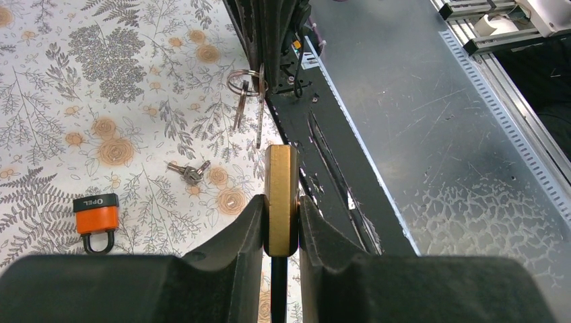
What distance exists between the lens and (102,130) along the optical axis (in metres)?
0.402

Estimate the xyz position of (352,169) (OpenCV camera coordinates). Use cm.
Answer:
(10.7, 0.8, 47.4)

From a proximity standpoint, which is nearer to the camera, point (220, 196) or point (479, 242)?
point (220, 196)

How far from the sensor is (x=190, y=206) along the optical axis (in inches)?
15.50

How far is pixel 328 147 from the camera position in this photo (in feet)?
1.576

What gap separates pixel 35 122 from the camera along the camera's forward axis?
38.4cm

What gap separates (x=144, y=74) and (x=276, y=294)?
17.46 inches

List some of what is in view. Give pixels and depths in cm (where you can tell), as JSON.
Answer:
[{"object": "brass padlock", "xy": [281, 195], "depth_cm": 11.8}, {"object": "key ring", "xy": [244, 82]}]

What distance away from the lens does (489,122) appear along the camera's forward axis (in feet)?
1.970

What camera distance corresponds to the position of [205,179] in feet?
1.354

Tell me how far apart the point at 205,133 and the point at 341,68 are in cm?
29.0

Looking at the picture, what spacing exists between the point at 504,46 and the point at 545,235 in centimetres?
45.3

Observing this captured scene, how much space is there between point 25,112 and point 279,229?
17.83 inches

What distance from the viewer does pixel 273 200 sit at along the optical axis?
0.385 feet

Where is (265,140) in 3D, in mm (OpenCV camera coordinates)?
(-34, -37, 459)

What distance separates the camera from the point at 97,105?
1.356 ft

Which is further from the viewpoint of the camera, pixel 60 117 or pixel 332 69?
pixel 332 69
